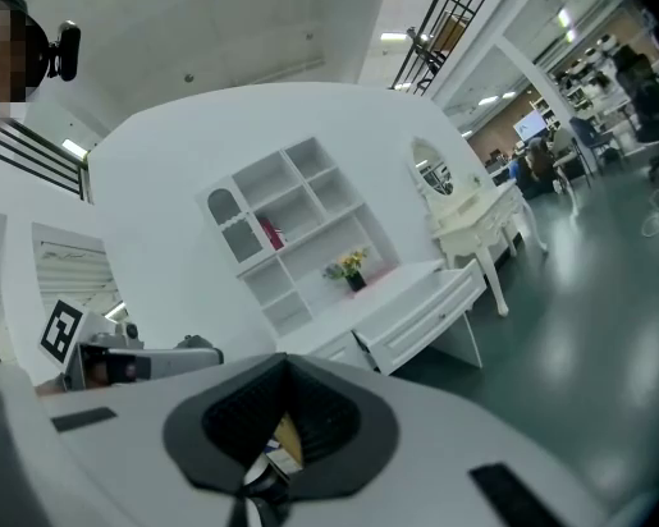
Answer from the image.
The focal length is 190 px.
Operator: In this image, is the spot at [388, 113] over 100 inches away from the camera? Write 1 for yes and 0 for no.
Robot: 0
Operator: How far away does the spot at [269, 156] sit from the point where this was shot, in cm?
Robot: About 123 centimetres.
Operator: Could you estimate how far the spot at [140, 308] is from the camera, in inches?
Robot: About 45 inches.
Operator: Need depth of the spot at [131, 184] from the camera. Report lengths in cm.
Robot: About 118 centimetres.
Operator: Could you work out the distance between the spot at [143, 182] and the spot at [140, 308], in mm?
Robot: About 1197 millimetres.
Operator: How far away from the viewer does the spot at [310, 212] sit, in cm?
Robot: About 147 centimetres.
